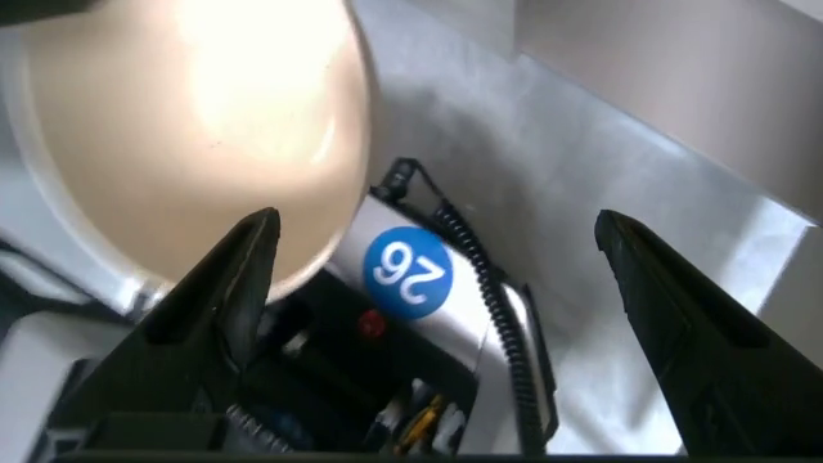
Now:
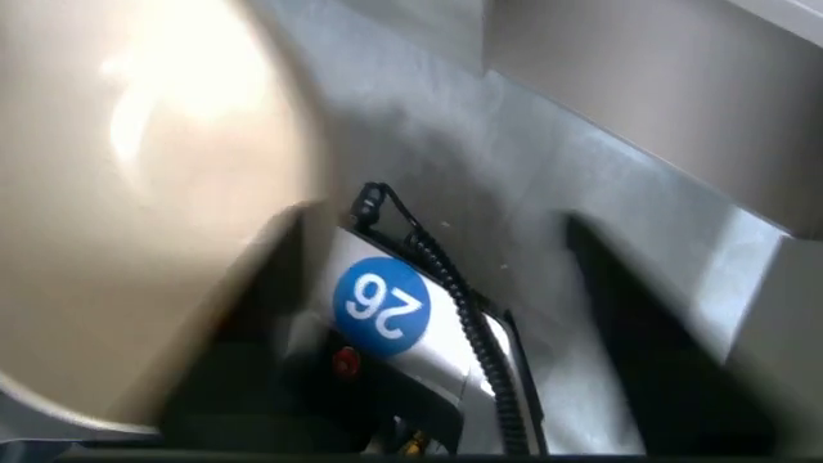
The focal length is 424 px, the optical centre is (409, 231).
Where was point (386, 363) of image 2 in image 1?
[408, 326]
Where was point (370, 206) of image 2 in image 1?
[401, 179]
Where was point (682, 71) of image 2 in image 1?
[713, 59]
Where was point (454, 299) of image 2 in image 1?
[475, 269]
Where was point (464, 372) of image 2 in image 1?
[481, 338]
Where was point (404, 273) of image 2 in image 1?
[430, 243]
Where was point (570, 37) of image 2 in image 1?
[602, 24]
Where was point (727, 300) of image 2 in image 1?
[747, 292]
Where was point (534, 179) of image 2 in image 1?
[560, 164]
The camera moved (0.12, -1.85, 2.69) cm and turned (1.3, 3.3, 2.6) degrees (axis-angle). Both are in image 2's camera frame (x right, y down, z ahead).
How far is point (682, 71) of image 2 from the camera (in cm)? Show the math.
Match in image 1: (713, 59)
Lens distortion: small
Without the rotation = (713, 59) rotated by (-1.3, -3.3, -2.6) degrees = (668, 64)
Shift in x = 668 - 682 = -14 px
Pixels from centre = 668 - 409 = 259 px
Depth = (focal length · move right - pixels from centre · move ahead) / shift = (424 · 0.12 - 259 · 2.69) / (-14) = (50.88 - 696.71) / (-14) = -645.83 / (-14) = 46.1 cm
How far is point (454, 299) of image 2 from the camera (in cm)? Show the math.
Match in image 1: (475, 269)
Lens distortion: small
Without the rotation = (475, 269) rotated by (-1.3, -3.3, -2.6) degrees = (452, 276)
Shift in y = 276 - 299 = -23 px
Pixels from centre = 276 - 231 = 45 px
Depth = (focal length · move down - pixels from centre · move ahead) / shift = (424 · (-1.85) - 45 · 2.69) / (-23) = (-784.4 - 121.05) / (-23) = -905.45 / (-23) = 39.4 cm
